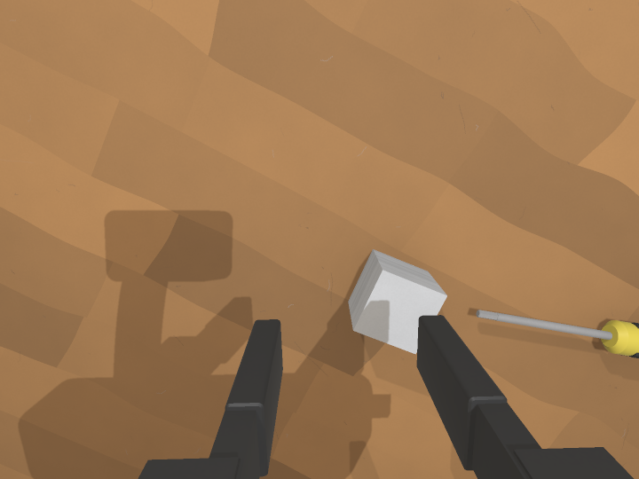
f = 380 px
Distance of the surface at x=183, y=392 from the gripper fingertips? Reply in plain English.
It measures 14.4cm.
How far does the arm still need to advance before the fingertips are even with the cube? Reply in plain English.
The cube: 4.6cm.
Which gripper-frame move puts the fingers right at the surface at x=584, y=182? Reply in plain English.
You'd move 12.5cm right, 4.8cm up and 7.6cm forward.
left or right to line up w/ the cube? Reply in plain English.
Right for the cube.
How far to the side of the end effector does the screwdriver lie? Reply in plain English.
Best guess: 14.5cm right.
